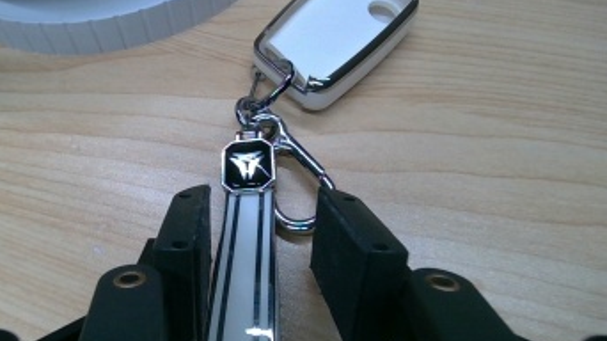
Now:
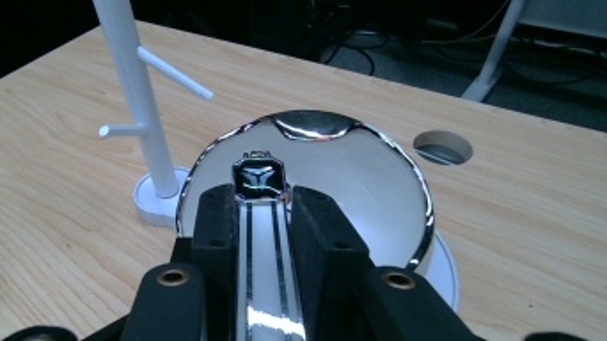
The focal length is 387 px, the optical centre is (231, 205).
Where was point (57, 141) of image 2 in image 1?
out of view
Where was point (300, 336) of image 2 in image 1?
on the gripper
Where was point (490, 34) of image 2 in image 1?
out of view
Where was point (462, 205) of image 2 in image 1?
out of view
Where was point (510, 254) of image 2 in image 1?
out of view
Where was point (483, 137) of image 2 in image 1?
out of view
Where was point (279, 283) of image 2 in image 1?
moved
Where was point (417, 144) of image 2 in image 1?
out of view
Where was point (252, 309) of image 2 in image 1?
moved
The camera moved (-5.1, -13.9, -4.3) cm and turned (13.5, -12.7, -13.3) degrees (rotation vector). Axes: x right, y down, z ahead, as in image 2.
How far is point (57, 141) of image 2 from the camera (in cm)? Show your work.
In image 1: out of view, so can't triangulate
Depth ≈ 42.2 cm
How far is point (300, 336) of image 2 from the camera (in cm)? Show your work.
In image 1: it moves with the camera, so can't triangulate
Depth ≈ 7.6 cm
